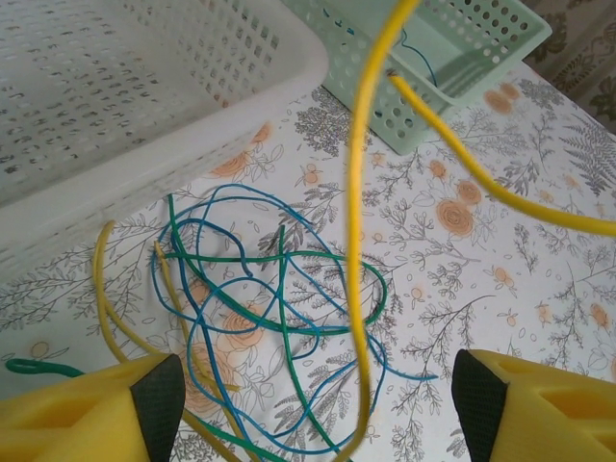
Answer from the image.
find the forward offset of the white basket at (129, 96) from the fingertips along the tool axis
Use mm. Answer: 248
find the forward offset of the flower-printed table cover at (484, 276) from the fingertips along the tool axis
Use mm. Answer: 209
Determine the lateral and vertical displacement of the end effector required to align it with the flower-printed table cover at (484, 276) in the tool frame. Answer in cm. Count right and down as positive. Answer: 14.9, 10.7
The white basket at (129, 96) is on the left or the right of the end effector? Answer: left
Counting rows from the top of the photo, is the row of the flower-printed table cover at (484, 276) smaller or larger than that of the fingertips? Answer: smaller
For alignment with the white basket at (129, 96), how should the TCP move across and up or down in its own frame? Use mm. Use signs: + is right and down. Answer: -150, -39
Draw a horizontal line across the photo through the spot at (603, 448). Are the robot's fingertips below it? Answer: no
